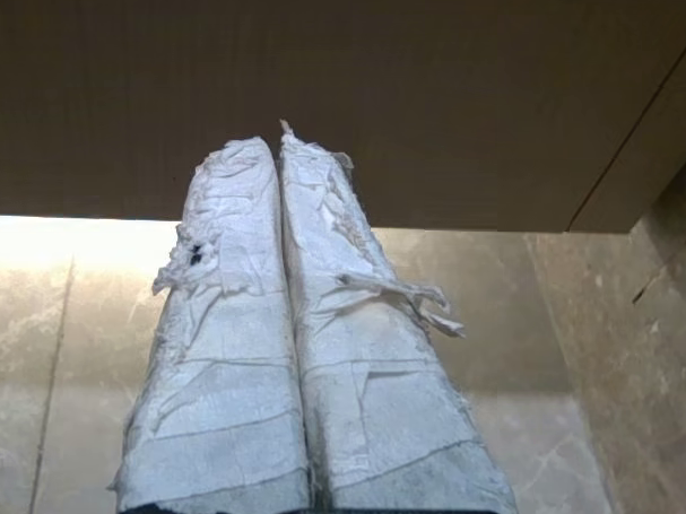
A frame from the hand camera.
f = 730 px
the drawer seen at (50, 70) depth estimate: 488 millimetres
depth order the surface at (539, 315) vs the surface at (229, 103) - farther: the surface at (539, 315)
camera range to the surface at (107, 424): 728 millimetres
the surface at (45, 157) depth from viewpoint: 557 millimetres
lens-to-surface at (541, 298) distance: 905 millimetres
